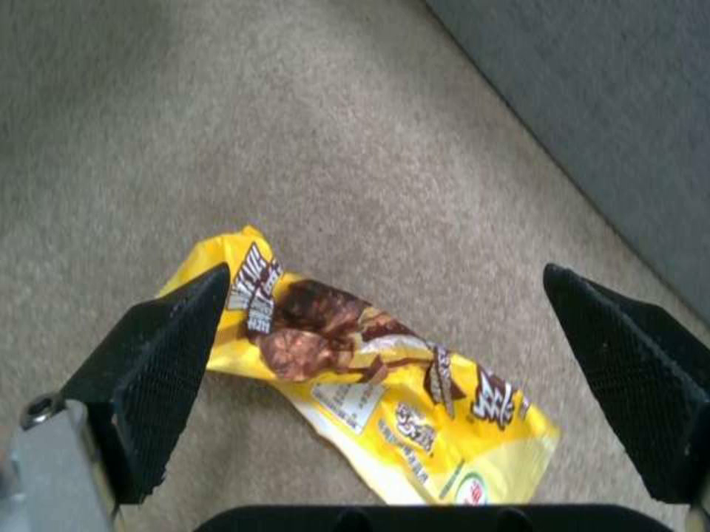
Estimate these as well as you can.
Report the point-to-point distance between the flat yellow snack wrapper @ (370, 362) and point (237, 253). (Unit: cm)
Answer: Approx. 8.2 centimetres
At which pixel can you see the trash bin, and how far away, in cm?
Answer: The camera can't see the trash bin from here.
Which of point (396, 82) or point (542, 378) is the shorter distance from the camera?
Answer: Point (542, 378)
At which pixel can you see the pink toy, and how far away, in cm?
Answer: No pink toy in view, so I can't say.
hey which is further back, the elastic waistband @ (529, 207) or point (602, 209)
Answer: I'd need a view that shows the elastic waistband, and this one doesn't.
